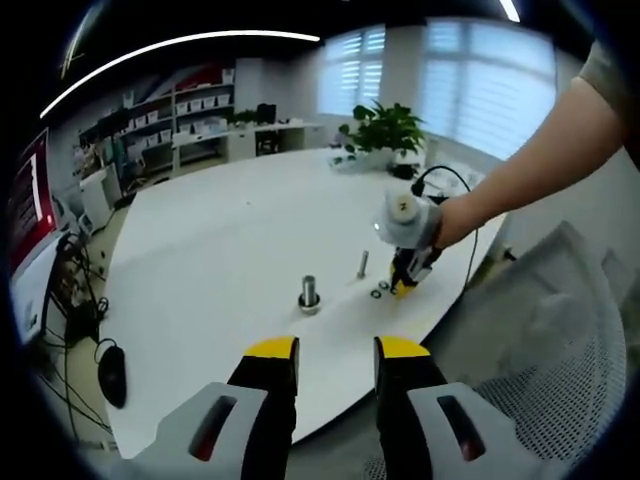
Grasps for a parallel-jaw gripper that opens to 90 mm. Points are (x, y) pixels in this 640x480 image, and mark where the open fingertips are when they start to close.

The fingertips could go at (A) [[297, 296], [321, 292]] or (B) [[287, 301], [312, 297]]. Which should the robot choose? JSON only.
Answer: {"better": "A", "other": "finger_hits_object"}

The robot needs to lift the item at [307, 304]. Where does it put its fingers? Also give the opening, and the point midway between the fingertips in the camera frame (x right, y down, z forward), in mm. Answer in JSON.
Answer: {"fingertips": [[291, 285], [327, 302]], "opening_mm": 65, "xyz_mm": [-38, 76, 315]}

